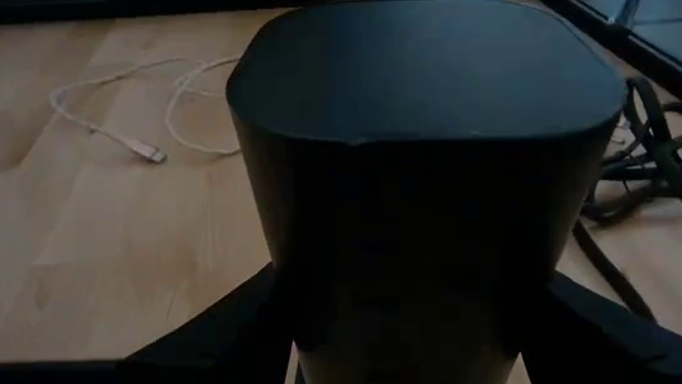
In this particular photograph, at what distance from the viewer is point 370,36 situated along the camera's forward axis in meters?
0.068

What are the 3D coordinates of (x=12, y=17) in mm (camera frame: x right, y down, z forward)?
(-367, -195, 481)

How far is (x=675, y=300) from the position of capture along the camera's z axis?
0.197 meters

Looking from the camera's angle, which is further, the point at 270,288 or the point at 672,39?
the point at 672,39

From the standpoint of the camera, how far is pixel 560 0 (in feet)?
1.623

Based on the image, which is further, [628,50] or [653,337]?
[628,50]

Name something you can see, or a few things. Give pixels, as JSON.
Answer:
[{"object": "black cord", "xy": [663, 156]}, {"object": "thin white USB cable", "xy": [145, 150]}]

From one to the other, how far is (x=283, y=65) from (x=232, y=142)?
256mm

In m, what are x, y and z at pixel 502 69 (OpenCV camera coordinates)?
(0.023, -0.017, 0.057)

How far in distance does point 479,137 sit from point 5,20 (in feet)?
2.006

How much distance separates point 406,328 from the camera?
7.1cm

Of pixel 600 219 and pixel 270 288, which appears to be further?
pixel 600 219

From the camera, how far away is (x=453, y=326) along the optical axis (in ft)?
0.233

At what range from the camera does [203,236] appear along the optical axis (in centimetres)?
23.9

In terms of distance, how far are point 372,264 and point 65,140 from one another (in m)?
0.331

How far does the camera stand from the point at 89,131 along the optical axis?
1.056ft

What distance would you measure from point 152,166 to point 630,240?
0.307 meters

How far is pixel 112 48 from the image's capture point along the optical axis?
1.415ft
